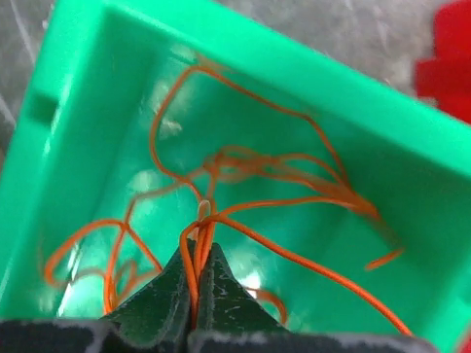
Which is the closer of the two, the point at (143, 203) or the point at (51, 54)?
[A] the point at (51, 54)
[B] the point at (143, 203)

A

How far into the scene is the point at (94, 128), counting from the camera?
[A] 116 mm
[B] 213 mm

A

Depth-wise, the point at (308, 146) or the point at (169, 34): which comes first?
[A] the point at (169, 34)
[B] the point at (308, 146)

A

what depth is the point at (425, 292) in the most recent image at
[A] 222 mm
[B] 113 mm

B

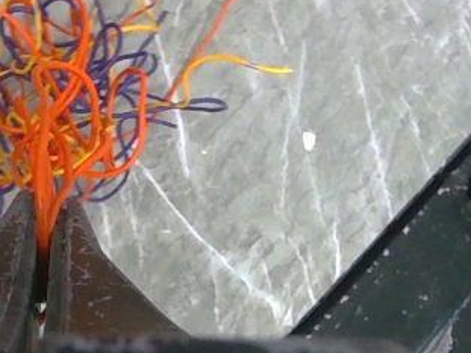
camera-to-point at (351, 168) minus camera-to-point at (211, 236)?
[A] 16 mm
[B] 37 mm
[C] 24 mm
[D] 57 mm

D

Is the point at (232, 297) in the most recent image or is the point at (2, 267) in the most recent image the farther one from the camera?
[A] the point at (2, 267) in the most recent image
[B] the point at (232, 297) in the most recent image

B

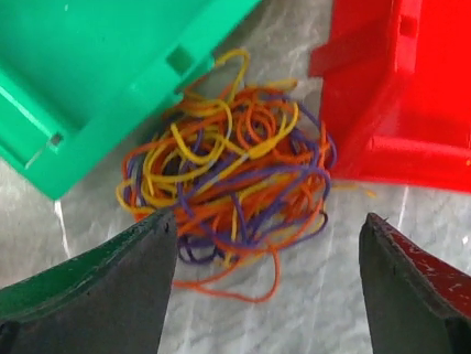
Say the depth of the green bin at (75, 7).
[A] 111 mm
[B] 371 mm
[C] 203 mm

C

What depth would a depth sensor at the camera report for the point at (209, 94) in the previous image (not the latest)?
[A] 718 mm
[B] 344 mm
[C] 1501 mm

B

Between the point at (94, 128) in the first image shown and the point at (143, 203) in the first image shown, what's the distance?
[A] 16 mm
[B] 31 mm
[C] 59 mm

C

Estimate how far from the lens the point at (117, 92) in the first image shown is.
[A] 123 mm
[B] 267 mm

A

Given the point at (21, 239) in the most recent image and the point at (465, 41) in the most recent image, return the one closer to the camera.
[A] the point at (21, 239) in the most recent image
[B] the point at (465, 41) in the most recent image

A

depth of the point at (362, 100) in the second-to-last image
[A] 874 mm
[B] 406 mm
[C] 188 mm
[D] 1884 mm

B

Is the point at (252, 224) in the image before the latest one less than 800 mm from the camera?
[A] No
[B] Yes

B

